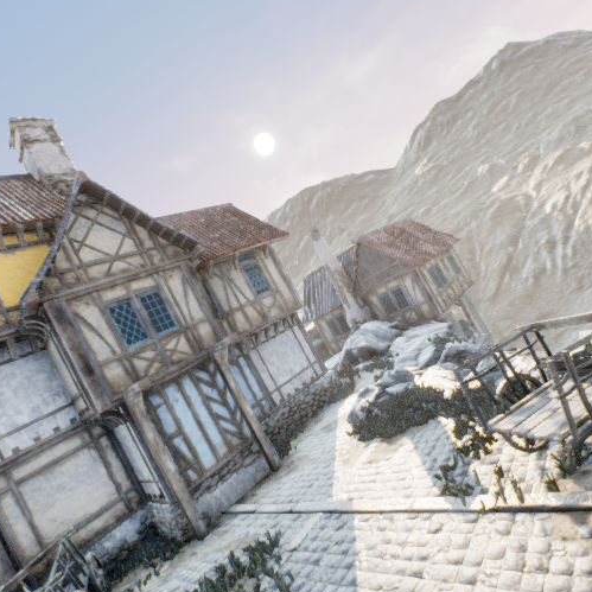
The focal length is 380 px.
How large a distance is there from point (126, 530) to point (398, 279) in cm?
1663

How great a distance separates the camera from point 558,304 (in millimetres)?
34765

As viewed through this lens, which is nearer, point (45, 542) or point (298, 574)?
point (298, 574)

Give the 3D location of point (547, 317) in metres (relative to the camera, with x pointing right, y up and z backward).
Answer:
(23.66, -2.03, -34.69)

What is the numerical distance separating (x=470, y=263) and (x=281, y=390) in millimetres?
43087

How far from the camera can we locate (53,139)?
47.8 ft

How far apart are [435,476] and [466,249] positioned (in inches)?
2061

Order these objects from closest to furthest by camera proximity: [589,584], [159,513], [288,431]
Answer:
[589,584]
[159,513]
[288,431]

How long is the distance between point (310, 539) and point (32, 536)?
291 inches

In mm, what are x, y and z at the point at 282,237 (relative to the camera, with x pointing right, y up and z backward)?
(-524, 2476, -16276)

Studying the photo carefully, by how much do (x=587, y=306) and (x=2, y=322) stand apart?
39647mm

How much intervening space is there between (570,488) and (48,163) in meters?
17.3

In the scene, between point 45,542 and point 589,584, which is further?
point 45,542

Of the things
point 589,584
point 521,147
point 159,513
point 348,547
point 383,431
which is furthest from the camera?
point 521,147

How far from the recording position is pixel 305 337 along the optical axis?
16206 mm

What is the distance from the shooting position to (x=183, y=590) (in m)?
7.68

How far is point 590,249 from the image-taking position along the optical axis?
3625cm

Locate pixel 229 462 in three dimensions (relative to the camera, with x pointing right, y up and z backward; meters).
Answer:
(-1.88, -4.78, -11.02)

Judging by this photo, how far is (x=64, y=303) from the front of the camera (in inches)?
389

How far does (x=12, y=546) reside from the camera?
9.37 m

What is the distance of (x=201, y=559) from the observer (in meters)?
8.51

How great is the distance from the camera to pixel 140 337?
10.7 meters

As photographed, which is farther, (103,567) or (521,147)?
(521,147)
